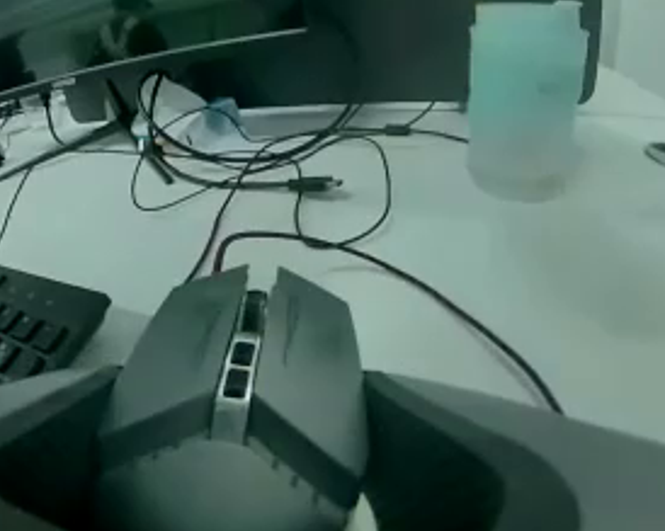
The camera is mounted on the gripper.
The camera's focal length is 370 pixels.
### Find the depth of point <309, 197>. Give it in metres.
About 0.291m.

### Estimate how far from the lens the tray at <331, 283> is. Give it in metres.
I can't spot any tray.

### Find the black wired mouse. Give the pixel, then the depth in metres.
<229, 481>, 0.065m

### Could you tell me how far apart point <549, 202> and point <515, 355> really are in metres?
About 0.150m.

